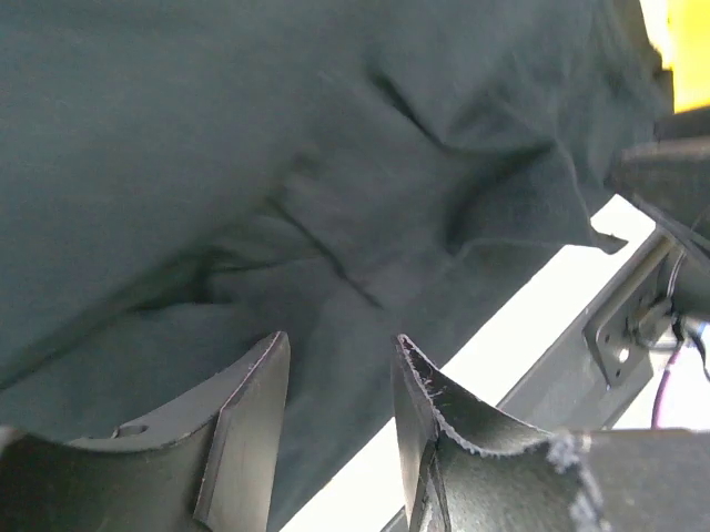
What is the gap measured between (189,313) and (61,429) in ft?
0.19

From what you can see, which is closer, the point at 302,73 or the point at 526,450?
the point at 526,450

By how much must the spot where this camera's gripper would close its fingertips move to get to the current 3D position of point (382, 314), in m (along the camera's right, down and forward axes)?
(0.018, -0.003, 0.058)

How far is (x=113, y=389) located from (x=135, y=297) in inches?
1.39

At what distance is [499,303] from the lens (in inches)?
9.22

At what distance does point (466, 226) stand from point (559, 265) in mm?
105

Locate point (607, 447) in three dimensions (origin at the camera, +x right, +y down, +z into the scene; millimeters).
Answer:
(19, 14, 33)

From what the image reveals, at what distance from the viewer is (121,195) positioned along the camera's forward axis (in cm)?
13.7

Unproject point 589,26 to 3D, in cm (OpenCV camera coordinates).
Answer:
(10.4, -11.2, 19.6)

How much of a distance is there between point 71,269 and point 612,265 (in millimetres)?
311

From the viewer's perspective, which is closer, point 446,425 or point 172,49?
point 446,425

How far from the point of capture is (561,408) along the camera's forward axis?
30.5 centimetres

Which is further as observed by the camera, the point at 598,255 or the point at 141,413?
the point at 598,255

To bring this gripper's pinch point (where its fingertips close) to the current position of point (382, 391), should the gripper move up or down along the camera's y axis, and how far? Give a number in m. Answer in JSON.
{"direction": "down", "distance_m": 0.037}

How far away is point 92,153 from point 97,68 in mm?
25

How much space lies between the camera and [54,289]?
0.452 ft

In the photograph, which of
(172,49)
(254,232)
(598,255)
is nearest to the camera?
(172,49)

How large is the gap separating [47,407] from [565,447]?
169 millimetres

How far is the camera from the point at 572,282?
0.918 feet

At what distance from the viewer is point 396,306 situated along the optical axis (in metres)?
0.21

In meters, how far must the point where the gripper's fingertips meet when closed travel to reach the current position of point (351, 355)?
0.06

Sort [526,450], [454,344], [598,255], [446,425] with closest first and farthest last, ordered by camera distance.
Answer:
[526,450] → [446,425] → [454,344] → [598,255]

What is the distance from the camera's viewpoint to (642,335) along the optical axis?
32.1 cm

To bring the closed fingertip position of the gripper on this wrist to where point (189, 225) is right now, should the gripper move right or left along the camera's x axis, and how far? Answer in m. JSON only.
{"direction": "left", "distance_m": 0.049}

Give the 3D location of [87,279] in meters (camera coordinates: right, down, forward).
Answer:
(-0.091, 0.003, 0.141)

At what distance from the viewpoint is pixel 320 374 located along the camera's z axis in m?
0.20

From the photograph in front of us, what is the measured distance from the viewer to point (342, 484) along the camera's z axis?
0.23 meters
